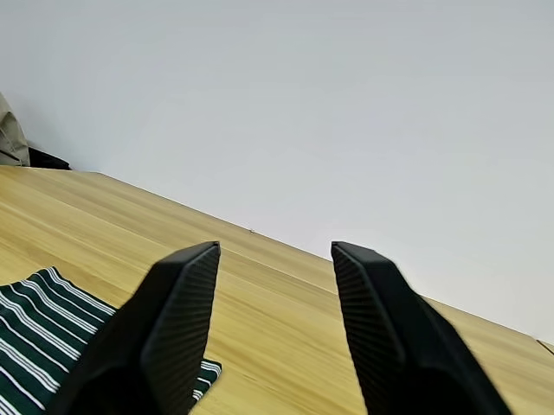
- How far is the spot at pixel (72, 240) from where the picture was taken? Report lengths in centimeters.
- 49.1 centimeters
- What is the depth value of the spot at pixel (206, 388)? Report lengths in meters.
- 0.280 meters
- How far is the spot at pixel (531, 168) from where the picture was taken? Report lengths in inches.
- 23.8 inches
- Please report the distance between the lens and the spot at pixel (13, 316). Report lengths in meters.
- 0.291 meters
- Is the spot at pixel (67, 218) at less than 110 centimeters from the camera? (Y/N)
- Y
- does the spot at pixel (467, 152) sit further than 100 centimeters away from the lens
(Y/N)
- N
